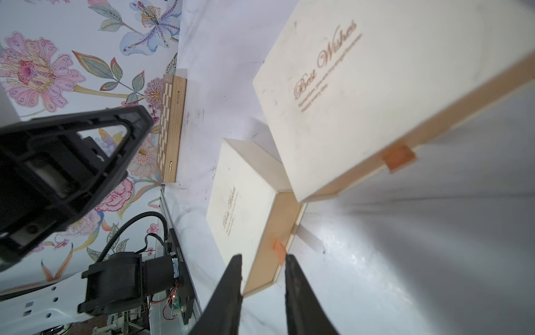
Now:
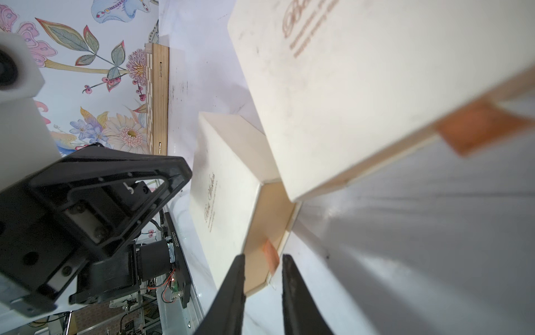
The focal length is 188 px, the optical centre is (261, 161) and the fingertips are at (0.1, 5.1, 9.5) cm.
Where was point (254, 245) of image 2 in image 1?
[267, 243]
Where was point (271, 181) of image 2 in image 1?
[284, 190]
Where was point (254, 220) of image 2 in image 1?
[269, 222]
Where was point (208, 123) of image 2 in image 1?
[230, 147]
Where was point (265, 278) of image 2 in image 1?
[272, 277]
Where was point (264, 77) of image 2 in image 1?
[280, 120]
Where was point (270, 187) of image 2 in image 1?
[283, 195]
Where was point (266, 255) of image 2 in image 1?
[277, 253]
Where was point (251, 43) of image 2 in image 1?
[271, 97]
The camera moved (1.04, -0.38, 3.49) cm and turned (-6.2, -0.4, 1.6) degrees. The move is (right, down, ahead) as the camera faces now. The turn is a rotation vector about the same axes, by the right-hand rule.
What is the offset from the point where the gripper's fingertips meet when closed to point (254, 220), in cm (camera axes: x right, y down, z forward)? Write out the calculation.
Match in image 1: (269, 222)
Lens distortion: small, but non-square pixels can throw off triangulation
Depth ≈ 8.7 cm
Right of the camera ≈ -0.4 cm
Down from the camera ≈ 2.6 cm
Offset = (right, down, depth) − fingertips = (-0.4, 2.6, 8.7) − (0.1, 5.1, 9.5) = (-0.5, -2.5, -0.8) cm
Between the fingers? no
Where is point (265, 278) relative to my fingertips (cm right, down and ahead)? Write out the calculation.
Match in image 1: (272, 277)
Lens distortion: small
Without the rotation = (272, 277) rotated by (6.2, 0.4, -1.6) degrees = (275, 250)
Shift in y = 250 − 278 = -28 px
Pixels from centre = 250 − 161 = 89 px
Depth = (focal length × move down − pixels from centre × move ahead) / shift = (188 × (-0.38) − 89 × 3.49) / (-28) = (-71.44 − 310.61) / (-28) = -382.05 / (-28) = 13.6 cm
Right of the camera ≈ 0.3 cm
Down from the camera ≈ 7.9 cm
Offset = (right, down, depth) − fingertips = (0.3, 7.9, 13.6) − (0.1, 5.1, 9.5) = (0.2, 2.8, 4.1) cm
Between the fingers? no
